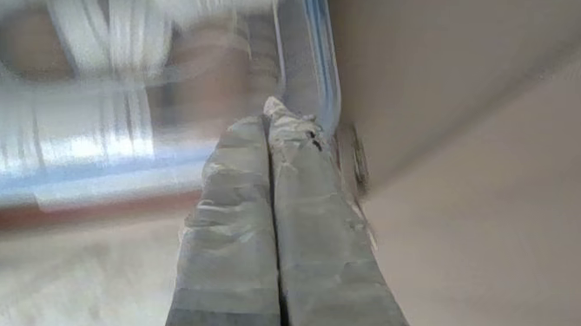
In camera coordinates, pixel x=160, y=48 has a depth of 45.1 cm.
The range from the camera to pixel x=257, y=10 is 49.4 cm.
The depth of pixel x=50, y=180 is 39.0 cm.
